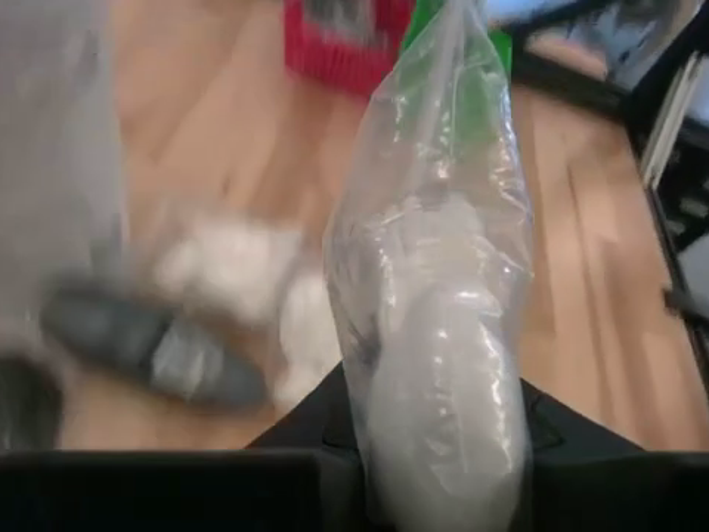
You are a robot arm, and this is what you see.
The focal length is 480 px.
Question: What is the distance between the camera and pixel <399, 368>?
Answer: Depth: 69 mm.

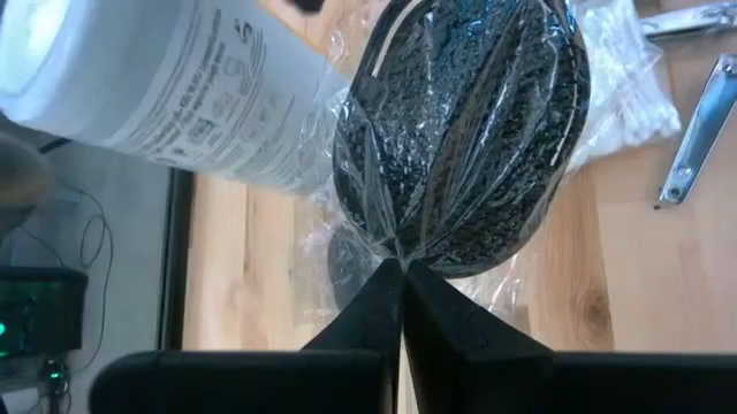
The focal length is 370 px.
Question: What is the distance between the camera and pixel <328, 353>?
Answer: Depth: 35 mm.

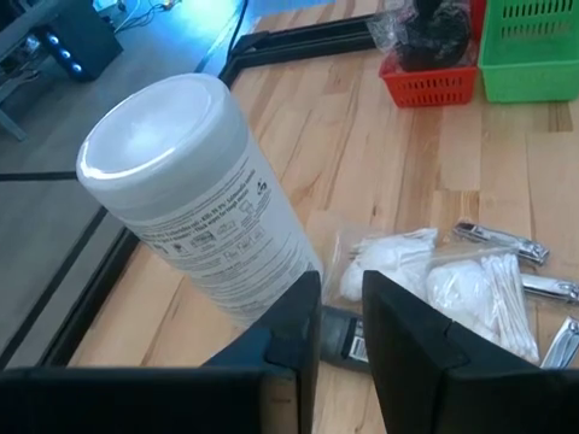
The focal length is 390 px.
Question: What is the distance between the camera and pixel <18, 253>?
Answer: Depth: 2207 mm.

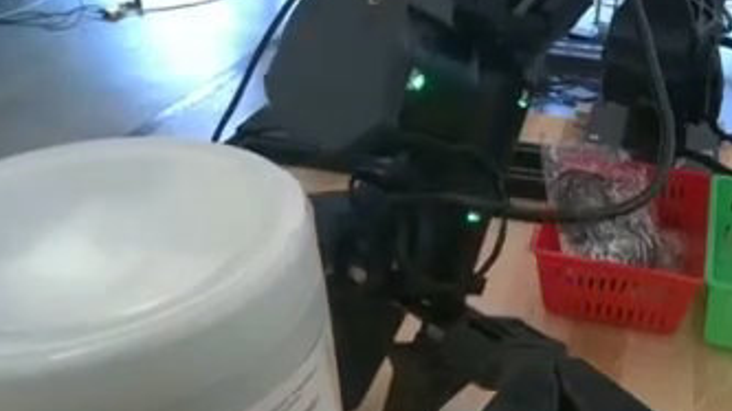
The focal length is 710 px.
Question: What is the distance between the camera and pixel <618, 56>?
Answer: Depth: 517 mm.

